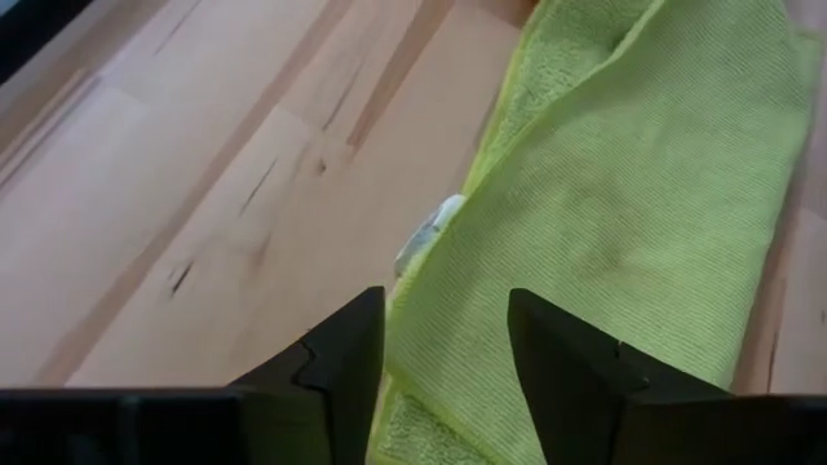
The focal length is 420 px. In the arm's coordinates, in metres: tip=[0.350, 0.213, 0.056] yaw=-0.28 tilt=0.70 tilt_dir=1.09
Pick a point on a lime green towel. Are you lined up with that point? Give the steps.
Lime green towel: pixel (615, 217)
Where the gripper would land, going straight down: (416, 334)
Offset right in the picture ≈ 0.099 m
Offset up in the picture ≈ 0.058 m
Picture right, in the arm's axes = (cos(yaw), sin(yaw)) = (cos(-0.28), sin(-0.28)) = (0.961, -0.276)
Picture up, in the arm's axes = (-sin(yaw), cos(yaw)) = (0.276, 0.961)
Move = offset right × picture right + offset up × picture up = 0.099 × (0.961, -0.276) + 0.058 × (0.276, 0.961) = (0.111, 0.028) m
Goal = tip + move = (0.350, 0.213) + (0.111, 0.028) = (0.461, 0.241) m
Length of the move = √(0.111² + 0.028²) = 0.114 m
Lined up (within 0.02 m)? 0.114 ≥ 0.02, so no
